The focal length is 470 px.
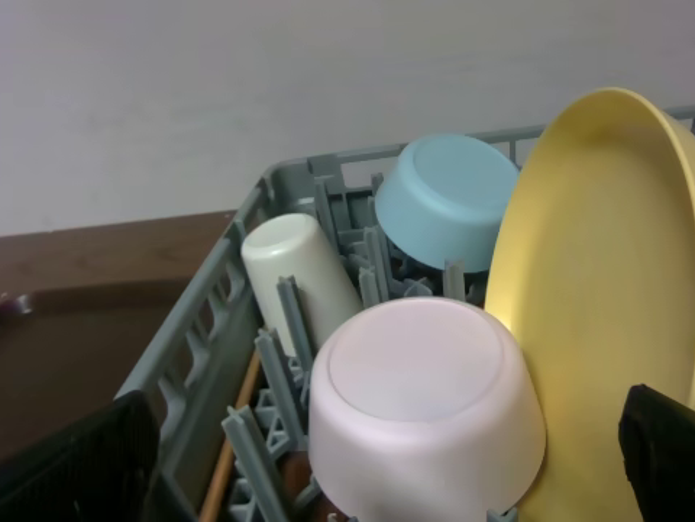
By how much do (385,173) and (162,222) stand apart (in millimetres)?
353

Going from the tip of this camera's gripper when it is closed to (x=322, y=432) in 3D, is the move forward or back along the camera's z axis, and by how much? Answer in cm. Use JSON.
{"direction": "forward", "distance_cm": 11.3}

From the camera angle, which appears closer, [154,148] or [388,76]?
[388,76]

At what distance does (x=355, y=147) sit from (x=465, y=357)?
0.431 metres

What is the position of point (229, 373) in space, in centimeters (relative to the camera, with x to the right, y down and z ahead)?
(-7.5, 7.2, 30.9)

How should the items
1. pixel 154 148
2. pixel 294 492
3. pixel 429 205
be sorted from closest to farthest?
pixel 294 492 < pixel 429 205 < pixel 154 148

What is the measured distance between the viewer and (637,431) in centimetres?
8.6

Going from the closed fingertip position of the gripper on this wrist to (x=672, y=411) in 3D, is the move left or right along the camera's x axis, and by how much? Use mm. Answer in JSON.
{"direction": "right", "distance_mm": 50}

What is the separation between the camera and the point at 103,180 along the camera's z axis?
2.194ft

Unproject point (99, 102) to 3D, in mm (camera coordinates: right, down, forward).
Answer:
(-312, -201, 611)

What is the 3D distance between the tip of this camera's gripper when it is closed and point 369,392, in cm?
10.9

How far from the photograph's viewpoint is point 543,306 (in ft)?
0.833

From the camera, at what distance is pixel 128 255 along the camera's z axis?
0.596 meters

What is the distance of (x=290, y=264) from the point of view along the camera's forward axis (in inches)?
12.26

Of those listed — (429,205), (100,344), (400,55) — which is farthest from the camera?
(400,55)

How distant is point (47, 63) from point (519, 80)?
57.0 cm

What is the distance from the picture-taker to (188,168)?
641 mm

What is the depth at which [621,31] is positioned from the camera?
1.611 feet

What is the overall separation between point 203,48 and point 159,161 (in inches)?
6.42

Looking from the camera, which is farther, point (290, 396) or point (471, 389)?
point (290, 396)

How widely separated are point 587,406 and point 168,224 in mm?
590

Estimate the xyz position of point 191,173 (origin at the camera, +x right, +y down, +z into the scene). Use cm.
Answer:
(-20.7, -11.8, 64.4)

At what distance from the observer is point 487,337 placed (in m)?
0.214

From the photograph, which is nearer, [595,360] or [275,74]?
[595,360]

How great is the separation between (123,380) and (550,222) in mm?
342

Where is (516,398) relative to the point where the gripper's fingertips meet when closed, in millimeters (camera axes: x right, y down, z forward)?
(63, 22, 94)

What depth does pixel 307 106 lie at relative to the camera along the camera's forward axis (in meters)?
0.576
